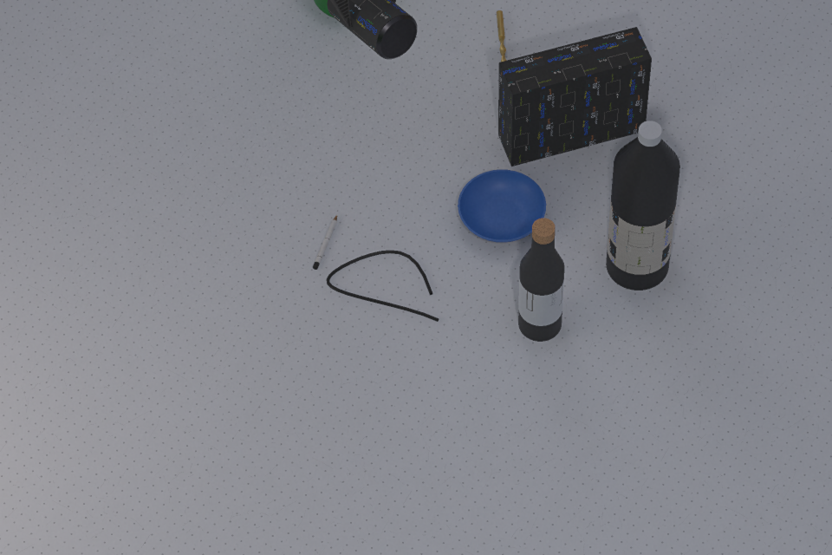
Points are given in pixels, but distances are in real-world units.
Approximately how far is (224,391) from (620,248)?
0.57 meters

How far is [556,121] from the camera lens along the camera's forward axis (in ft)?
11.59

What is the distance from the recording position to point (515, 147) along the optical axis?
3553mm

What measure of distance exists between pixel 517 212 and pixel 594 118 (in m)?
0.17

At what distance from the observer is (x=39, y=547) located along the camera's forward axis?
3264 millimetres

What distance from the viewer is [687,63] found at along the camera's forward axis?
3687 millimetres

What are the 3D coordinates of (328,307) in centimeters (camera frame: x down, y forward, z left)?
(4.1, 346.2, 12.1)

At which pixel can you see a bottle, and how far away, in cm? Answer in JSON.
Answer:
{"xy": [642, 210], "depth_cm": 330.7}

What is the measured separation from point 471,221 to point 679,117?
357mm

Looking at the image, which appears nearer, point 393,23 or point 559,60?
point 393,23

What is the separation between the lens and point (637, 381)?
3.39m

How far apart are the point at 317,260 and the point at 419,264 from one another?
0.467 ft

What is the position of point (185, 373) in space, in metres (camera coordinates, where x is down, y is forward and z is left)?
(0.131, 3.407, 0.315)

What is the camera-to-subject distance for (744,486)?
329.2 cm

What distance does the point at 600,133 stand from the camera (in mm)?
3590

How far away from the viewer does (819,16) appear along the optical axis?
3.73m

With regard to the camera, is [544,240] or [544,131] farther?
[544,131]

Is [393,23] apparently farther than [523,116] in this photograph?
No
